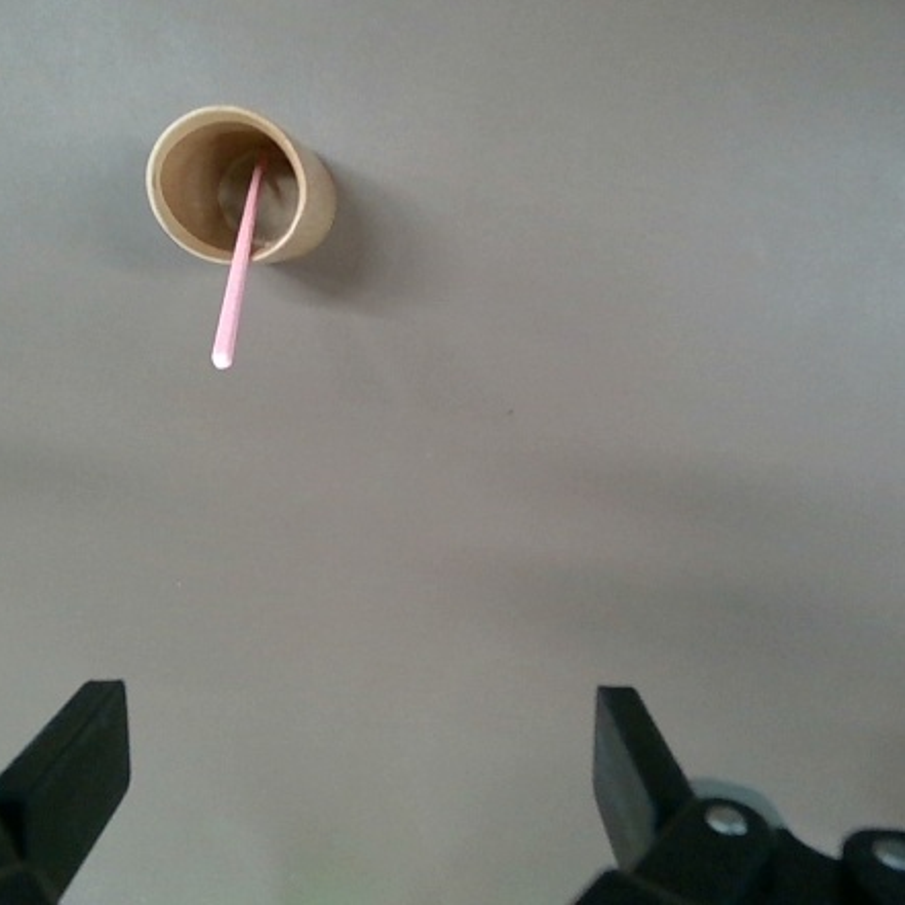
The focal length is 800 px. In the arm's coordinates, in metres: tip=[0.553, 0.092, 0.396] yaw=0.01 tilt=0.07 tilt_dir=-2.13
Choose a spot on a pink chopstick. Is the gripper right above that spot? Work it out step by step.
Pink chopstick: at (226, 331)
Spot straight below the gripper: (421, 403)
Gap right in the picture ≈ -0.090 m
Gap up in the picture ≈ 0.062 m
Picture right, in the arm's axes = (cos(yaw), sin(yaw)) = (cos(0.01), sin(0.01)) = (1.000, 0.010)
Picture up, in the arm's axes = (-sin(yaw), cos(yaw)) = (-0.010, 1.000)
Move = gap right · picture right + gap up · picture up = -0.090 · (1.000, 0.010) + 0.062 · (-0.010, 1.000) = (-0.091, 0.061) m
Target = tip + move = (0.553, 0.092) + (-0.091, 0.061) = (0.462, 0.153) m
Length of the move = √((-0.091)² + 0.061²) = 0.110 m
Lined up (within 0.02 m)? 0.110 ≥ 0.02, so no
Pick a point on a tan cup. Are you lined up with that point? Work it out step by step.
Tan cup: at (200, 165)
Spot straight below the gripper: (421, 403)
Gap right in the picture ≈ -0.124 m
Gap up in the picture ≈ 0.153 m
Picture right, in the arm's axes = (cos(yaw), sin(yaw)) = (cos(0.01), sin(0.01)) = (1.000, 0.010)
Picture up, in the arm's axes = (-sin(yaw), cos(yaw)) = (-0.010, 1.000)
Move = gap right · picture right + gap up · picture up = -0.124 · (1.000, 0.010) + 0.153 · (-0.010, 1.000) = (-0.126, 0.152) m
Target = tip + move = (0.553, 0.092) + (-0.126, 0.152) = (0.427, 0.244) m
Length of the move = √((-0.126)² + 0.152²) = 0.197 m
Lined up (within 0.02 m)? 0.197 ≥ 0.02, so no
